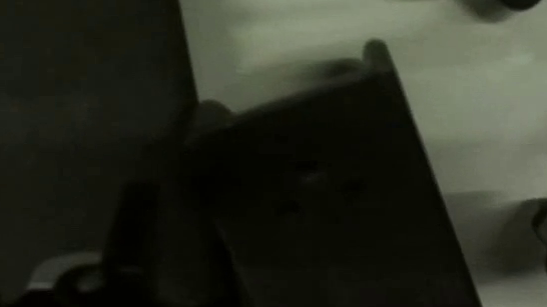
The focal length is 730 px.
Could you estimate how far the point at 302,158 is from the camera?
0.154 meters

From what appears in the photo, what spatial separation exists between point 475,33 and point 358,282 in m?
0.067

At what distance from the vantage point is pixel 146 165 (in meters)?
0.176

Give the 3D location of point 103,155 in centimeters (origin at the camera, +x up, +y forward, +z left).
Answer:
(0.0, 17.3, 4.0)

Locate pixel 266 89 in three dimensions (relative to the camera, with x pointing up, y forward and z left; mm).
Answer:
(16, 187, 2)

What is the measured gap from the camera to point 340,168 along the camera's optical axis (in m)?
0.154

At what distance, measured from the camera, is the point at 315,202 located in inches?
6.19

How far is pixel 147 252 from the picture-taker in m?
0.129

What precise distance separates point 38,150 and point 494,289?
129 mm

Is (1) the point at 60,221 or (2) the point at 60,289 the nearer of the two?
(2) the point at 60,289

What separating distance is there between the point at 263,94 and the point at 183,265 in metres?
0.049

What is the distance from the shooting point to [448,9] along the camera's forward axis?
17.7 cm

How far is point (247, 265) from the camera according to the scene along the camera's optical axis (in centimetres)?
16.4

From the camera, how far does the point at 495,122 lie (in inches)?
7.46

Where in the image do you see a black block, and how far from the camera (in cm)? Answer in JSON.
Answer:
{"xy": [336, 224], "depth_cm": 15.9}

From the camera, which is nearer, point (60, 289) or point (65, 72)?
point (60, 289)

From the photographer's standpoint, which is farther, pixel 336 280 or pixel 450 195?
pixel 450 195

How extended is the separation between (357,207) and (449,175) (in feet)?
0.160
